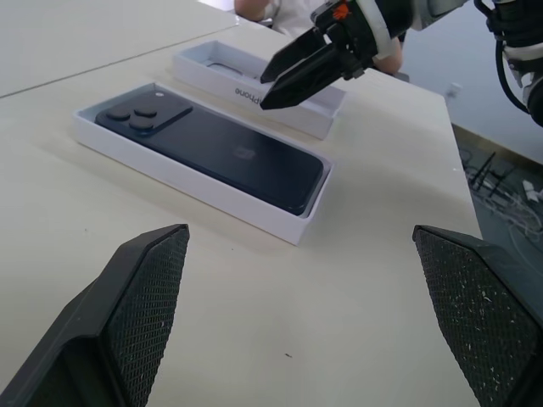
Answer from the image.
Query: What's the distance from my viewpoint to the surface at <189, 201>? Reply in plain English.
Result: The surface at <189, 201> sits about 21.8 cm away.
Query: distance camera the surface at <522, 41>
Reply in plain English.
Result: The surface at <522, 41> sits about 27.1 cm away.
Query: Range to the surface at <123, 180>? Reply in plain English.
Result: 21.6 cm from the camera.
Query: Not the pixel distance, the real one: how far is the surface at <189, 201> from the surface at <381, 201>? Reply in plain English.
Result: That's roughly 16.7 cm.
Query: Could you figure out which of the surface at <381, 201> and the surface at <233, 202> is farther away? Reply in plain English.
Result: It's the surface at <381, 201>.
